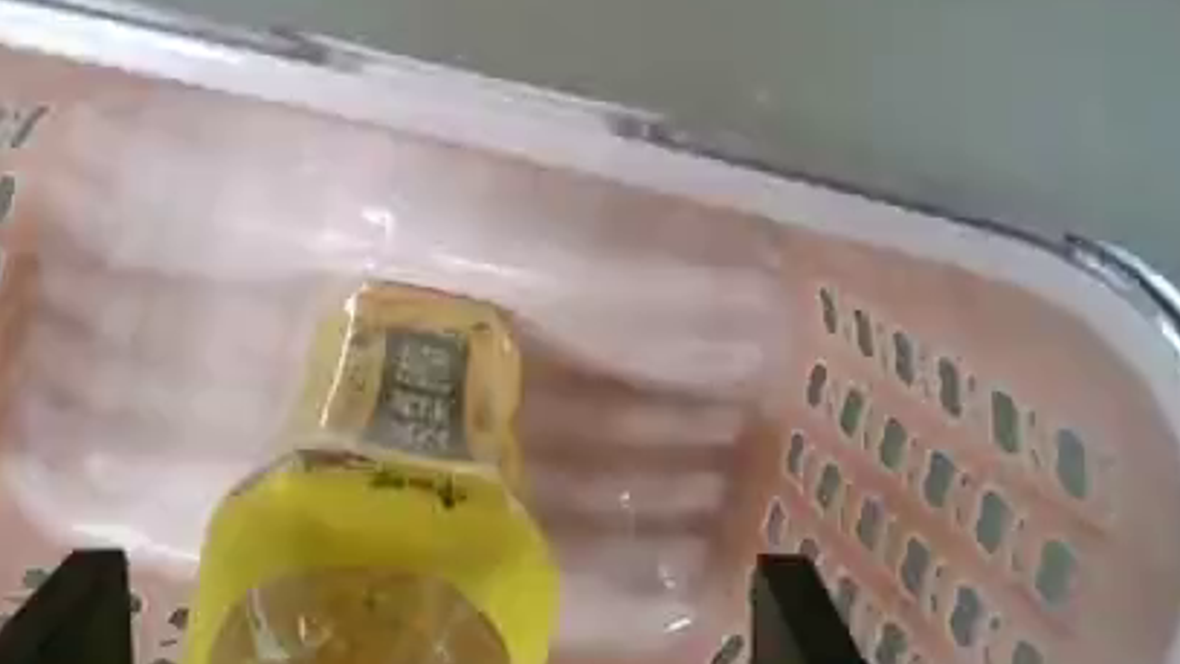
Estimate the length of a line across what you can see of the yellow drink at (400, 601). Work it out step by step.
True size ≈ 5.7 cm
Opposite edges: (202, 570), (551, 626)
Size in the image = √((551 − 202)² + (626 − 570)²) = 353 px
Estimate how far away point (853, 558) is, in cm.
29.4
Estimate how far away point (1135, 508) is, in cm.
19.8
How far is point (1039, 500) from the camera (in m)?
0.225
